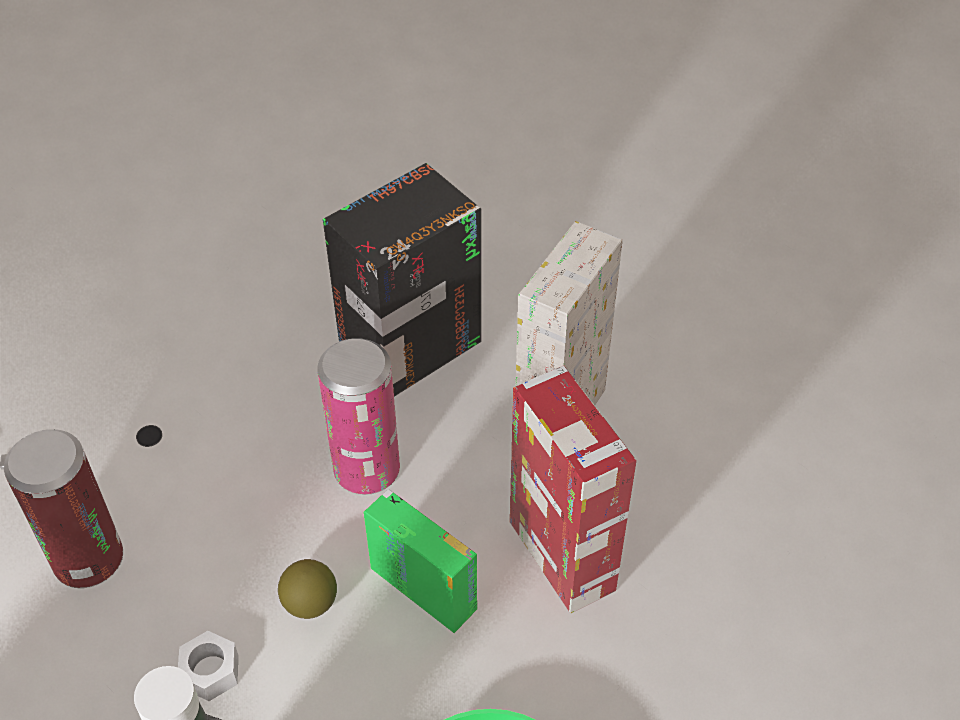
Operator: For this image, is the camera closer to the spot at pixel <507, 360> or not, when compared with the spot at pixel <766, 708>? Write 1 for yes and 0 for no.
Robot: 0
Operator: For this image, is the camera closer to the box seen at <569, 487> or not, when compared with the spot at pixel <850, 254>? Write 1 for yes and 0 for no.
Robot: 1
Operator: For this image, is the camera closer to the spot at pixel <303, 331> or not, when compared with the ball seen at <307, 588>? Write 1 for yes and 0 for no.
Robot: 0
